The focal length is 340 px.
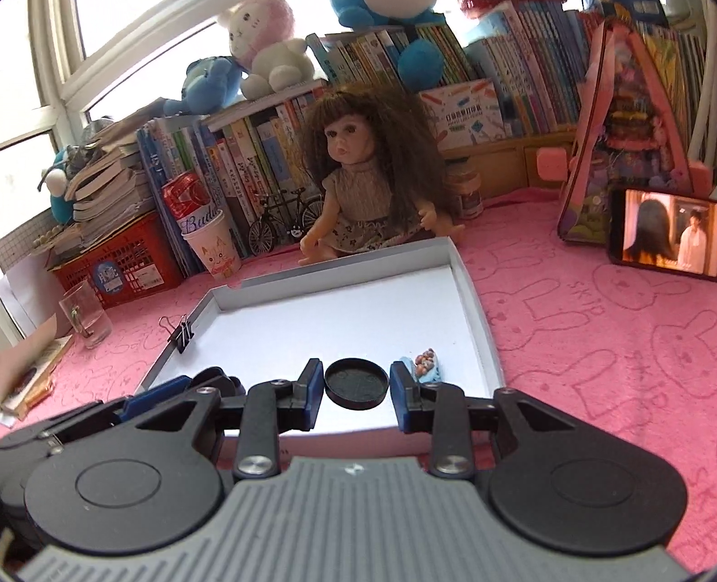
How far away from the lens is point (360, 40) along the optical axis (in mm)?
437

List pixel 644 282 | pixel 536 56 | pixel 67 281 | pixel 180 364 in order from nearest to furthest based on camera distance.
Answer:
pixel 644 282
pixel 180 364
pixel 536 56
pixel 67 281

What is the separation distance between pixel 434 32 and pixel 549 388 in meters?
0.526

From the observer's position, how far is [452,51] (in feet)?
1.404

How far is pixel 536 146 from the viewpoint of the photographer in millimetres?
435

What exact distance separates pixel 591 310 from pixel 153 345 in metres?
0.506

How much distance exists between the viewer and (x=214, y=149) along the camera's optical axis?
0.505 m

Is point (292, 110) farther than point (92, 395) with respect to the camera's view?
Yes

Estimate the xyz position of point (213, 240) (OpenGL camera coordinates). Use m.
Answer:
(-0.226, 0.079, -0.491)

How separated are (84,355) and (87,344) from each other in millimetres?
21

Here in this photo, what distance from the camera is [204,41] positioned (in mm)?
545

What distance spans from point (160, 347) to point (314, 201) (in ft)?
1.063

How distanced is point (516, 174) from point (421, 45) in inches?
9.57

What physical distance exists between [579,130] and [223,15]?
702mm

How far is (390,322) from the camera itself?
12.10 inches

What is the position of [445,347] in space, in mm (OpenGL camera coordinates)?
(69, -45, -260)

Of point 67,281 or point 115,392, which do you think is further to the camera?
point 67,281

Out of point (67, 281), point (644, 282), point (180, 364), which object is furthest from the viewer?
point (67, 281)

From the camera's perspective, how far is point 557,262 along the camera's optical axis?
12.19 inches

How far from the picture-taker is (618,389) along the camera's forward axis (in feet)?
0.560

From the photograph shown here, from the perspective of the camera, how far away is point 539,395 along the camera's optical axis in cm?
19.5

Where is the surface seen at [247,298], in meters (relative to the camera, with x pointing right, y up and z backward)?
(-0.138, -0.009, -0.407)

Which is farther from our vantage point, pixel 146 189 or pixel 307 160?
pixel 146 189
